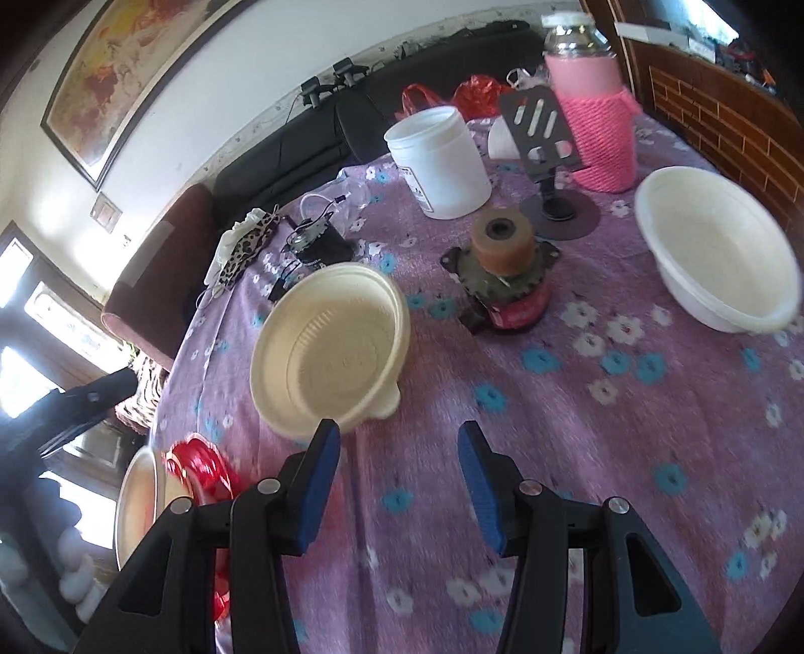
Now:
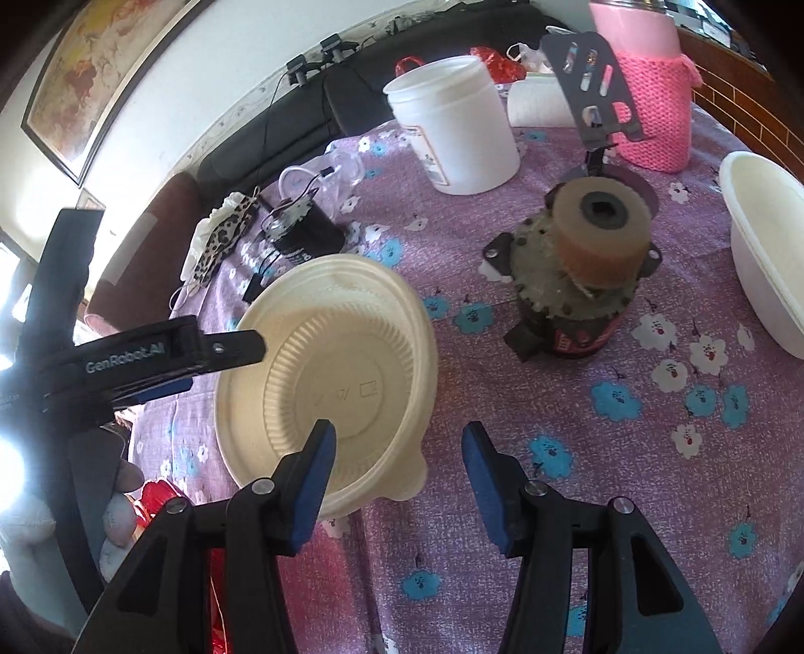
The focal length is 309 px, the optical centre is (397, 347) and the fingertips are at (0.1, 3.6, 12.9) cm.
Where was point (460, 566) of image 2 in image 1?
[427, 484]
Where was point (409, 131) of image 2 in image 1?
[402, 170]
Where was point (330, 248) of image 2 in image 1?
[340, 258]
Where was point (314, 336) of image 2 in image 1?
[326, 323]
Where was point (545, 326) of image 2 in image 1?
[480, 306]
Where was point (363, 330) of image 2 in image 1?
[362, 317]
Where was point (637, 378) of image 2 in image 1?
[560, 346]
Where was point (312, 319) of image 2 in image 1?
[326, 311]
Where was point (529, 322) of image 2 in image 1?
[475, 306]
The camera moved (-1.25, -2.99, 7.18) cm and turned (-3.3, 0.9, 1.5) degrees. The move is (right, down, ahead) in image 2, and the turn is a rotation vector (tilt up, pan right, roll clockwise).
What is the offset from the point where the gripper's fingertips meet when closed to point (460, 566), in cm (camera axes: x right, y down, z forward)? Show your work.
In image 1: (427, 484)
Lens distortion: too large to triangulate
Depth ≈ 12.0 cm
Right of the camera ≈ 3.1 cm
Down from the camera ≈ 10.6 cm
Offset = (right, down, depth) − fingertips = (3.1, 10.6, 12.0) − (0.1, 3.6, 12.9) = (3.0, 7.0, -0.9) cm
Is that point where the fingertips would close? no
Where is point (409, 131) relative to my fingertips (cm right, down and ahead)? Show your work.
In image 1: (402, 170)
Lens distortion: too large to triangulate
Depth ≈ 19.6 cm
Right of the camera ≈ 0.9 cm
Down from the camera ≈ -16.7 cm
Offset = (right, down, depth) − fingertips = (0.9, -16.7, 19.6) − (0.1, 3.6, 12.9) = (0.8, -20.3, 6.7) cm
Is that point where the fingertips would close? no
